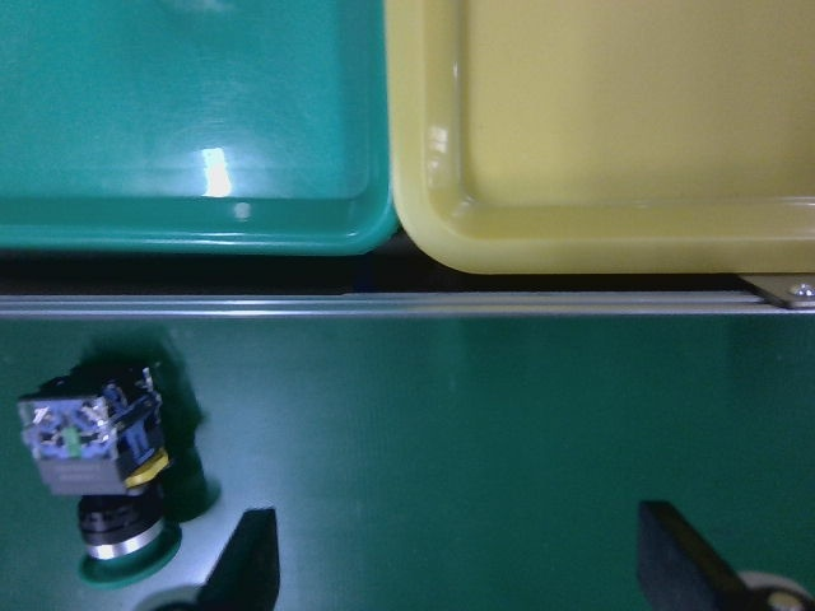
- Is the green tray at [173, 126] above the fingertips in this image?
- yes
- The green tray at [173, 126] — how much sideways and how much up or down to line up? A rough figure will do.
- 5 inches left and 5 inches up
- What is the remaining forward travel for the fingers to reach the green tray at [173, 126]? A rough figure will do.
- 5 inches
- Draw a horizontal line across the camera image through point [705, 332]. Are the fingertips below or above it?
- below
